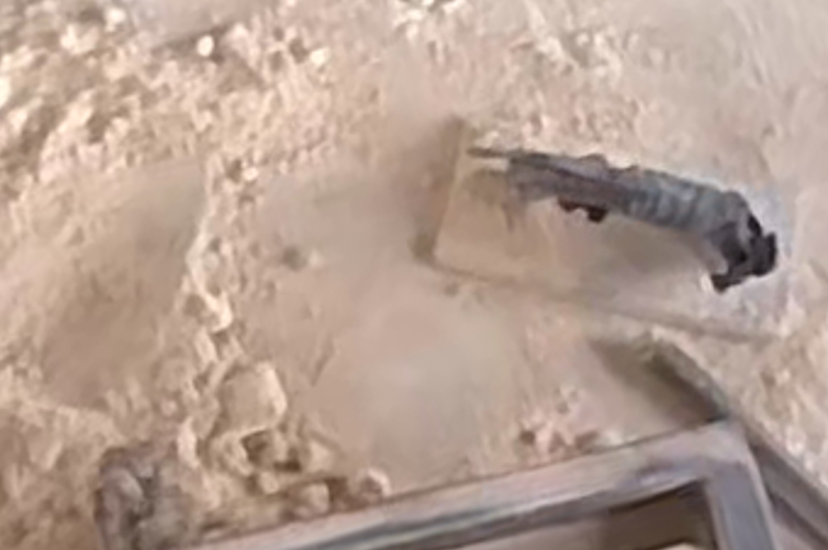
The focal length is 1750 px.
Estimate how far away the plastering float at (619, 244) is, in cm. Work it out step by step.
Opposite edges: (432, 232), (776, 307)
Actual size ≈ 17.6 cm
Size in the image = sqrt((776 - 432)^2 + (307 - 232)^2) = 352 px
Depth = focal length * actual size / size in the image = 1750 * 17.6 / 352 = 87.5 cm
